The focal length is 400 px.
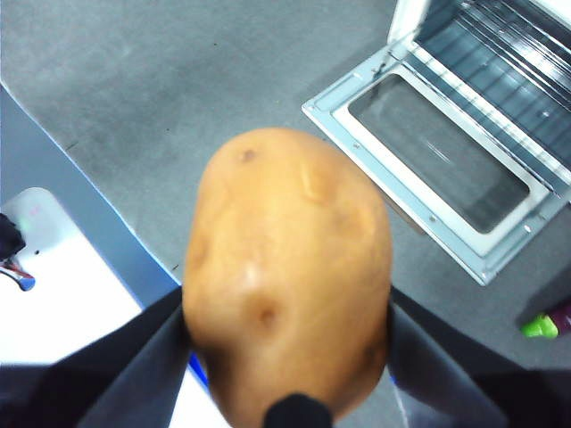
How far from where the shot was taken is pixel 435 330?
0.099 m

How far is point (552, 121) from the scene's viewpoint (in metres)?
0.478

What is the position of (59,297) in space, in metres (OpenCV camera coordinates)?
(-0.271, 0.099, 0.470)

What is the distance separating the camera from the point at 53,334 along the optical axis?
18.01 inches

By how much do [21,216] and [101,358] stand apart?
514 millimetres

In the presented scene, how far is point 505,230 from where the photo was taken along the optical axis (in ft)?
1.438

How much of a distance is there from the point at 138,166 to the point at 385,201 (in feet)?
1.044

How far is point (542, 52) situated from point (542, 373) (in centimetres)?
54.3

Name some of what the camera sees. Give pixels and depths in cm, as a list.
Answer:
- brownish-orange potato [285, 259]: 8.7 cm
- table [179, 107]: 54.6 cm

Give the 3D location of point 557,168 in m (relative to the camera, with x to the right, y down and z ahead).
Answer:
(0.300, -0.051, 0.458)

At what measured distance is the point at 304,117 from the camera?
54.0cm

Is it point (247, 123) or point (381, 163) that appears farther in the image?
point (247, 123)

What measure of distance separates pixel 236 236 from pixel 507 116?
0.487 m

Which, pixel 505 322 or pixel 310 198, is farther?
pixel 505 322

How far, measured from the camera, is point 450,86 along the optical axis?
50.0cm

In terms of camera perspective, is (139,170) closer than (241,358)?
No

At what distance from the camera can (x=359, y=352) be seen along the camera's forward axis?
0.095 meters

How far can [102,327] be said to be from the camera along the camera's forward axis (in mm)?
459
